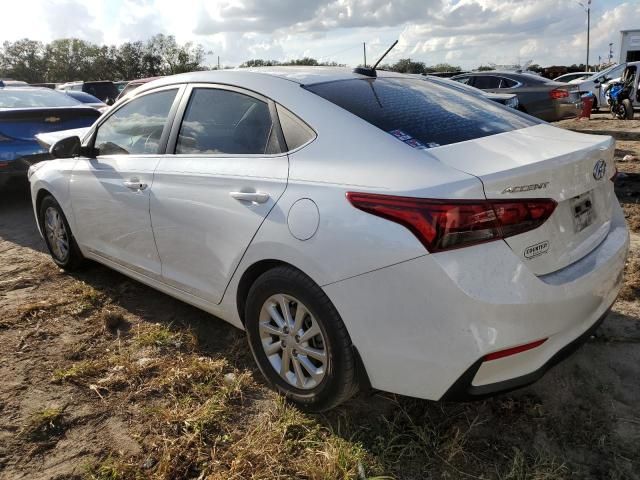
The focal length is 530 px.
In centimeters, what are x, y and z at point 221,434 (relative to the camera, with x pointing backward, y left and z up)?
(-250, 46, -91)

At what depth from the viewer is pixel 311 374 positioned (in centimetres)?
248

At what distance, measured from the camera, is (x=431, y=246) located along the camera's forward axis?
196 centimetres

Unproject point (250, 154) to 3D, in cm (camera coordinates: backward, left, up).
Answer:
(-271, 35, 43)

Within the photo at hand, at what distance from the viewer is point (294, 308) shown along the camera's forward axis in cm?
249

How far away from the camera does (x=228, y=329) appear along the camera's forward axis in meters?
3.53

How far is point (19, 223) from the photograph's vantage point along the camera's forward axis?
6434 millimetres

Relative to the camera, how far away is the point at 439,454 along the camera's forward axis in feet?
7.60

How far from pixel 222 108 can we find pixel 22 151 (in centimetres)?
465

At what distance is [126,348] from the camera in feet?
11.0

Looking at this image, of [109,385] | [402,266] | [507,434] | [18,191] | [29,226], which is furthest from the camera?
[18,191]

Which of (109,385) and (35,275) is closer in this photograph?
(109,385)

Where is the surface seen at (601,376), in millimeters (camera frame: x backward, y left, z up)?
(-2816, -1483, -719)

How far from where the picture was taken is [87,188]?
3.88m

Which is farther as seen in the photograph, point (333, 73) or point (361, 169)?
point (333, 73)

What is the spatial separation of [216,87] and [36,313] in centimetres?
218

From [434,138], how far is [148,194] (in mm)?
1783

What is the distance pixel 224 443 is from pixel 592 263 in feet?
5.95

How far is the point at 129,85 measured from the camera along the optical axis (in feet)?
42.2

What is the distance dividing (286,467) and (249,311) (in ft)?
2.50

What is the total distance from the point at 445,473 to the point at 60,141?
343cm

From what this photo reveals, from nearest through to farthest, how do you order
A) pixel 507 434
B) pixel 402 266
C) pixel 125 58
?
pixel 402 266, pixel 507 434, pixel 125 58

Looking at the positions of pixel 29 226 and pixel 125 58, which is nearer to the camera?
pixel 29 226
